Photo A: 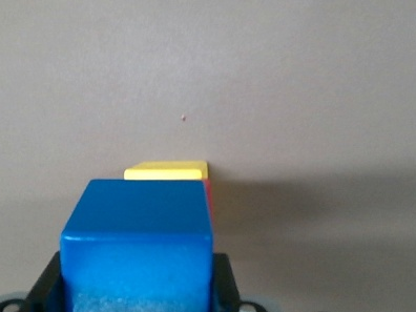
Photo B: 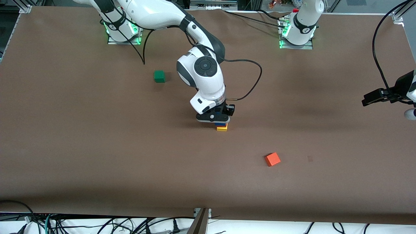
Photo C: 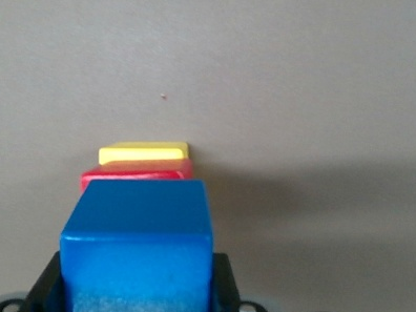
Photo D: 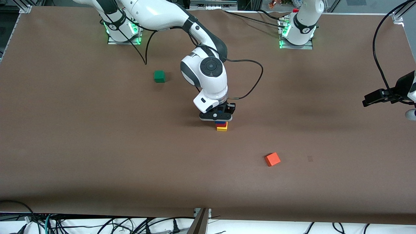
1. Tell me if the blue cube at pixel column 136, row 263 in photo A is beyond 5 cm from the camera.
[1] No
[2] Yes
2
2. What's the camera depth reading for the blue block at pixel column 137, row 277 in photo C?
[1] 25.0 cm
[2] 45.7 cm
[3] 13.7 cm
3
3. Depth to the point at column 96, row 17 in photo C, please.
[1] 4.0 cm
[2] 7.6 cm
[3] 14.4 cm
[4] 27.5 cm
4
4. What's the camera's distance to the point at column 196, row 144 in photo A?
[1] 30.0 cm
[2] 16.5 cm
1
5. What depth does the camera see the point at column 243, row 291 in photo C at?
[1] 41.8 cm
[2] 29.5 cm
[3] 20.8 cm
2
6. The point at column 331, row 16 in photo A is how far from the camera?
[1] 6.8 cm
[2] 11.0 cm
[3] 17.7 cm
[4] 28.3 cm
4
